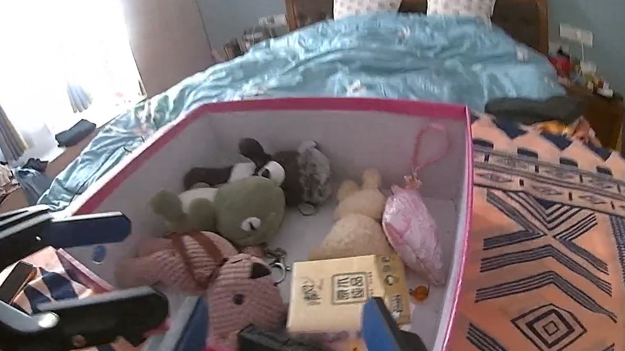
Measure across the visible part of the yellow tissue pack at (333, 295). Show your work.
Real size ≈ 7.2 cm
Endpoints: (289, 301), (406, 287)
Size in the image = √((406 − 289)² + (301 − 287)²) = 118 px
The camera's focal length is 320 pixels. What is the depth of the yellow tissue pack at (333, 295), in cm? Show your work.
Distance = focal length × real size ÷ size in the image = 320 × 7.2 ÷ 118 = 19.5 cm
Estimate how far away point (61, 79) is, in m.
1.78
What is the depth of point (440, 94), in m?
0.73
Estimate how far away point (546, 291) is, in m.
0.19
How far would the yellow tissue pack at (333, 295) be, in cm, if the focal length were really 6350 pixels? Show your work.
Distance = focal length × real size ÷ size in the image = 6350 × 7.2 ÷ 118 = 387.5 cm
